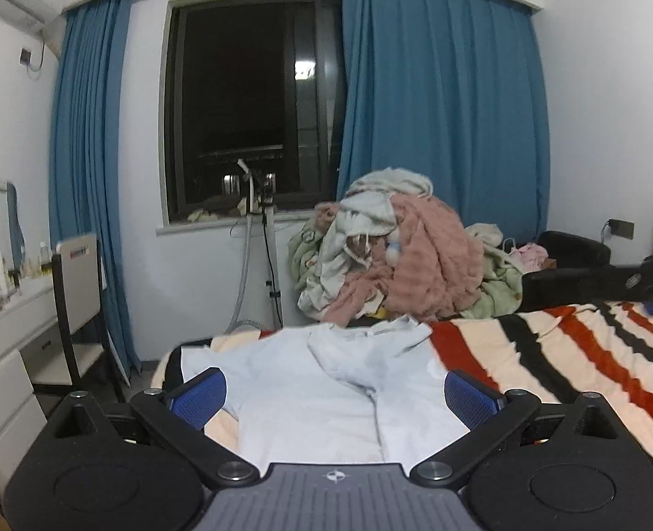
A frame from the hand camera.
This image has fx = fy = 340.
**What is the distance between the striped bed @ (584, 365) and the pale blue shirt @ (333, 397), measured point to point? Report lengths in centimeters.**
Around 60 cm, point to point.

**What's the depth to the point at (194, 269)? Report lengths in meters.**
Roughly 1.81 m.

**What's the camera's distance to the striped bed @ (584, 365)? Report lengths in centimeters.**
I'd estimate 61 cm.

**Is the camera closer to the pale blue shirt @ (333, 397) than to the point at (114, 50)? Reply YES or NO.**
YES.

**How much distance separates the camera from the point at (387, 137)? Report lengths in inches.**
The depth is 69 in.

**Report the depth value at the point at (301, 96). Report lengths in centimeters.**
Roughly 182 cm from the viewpoint.

